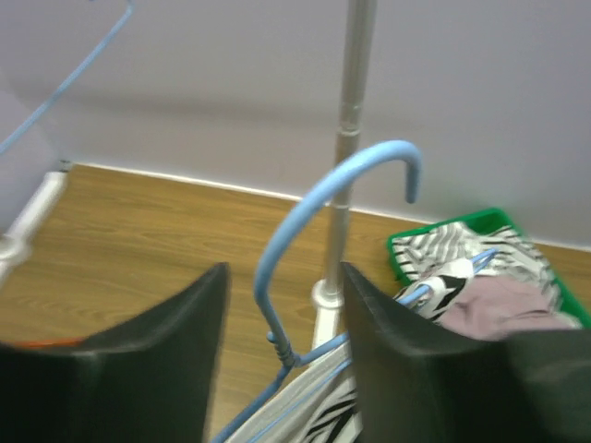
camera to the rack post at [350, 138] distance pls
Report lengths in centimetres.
approx. 34.0 centimetres

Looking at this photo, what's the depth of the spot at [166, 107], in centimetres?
approx. 64.9 centimetres

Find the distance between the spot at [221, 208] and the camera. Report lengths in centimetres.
approx. 73.7 centimetres

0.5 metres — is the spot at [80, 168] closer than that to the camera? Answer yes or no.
no

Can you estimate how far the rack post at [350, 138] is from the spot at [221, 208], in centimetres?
approx. 44.9 centimetres

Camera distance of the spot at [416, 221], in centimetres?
approx. 73.7 centimetres

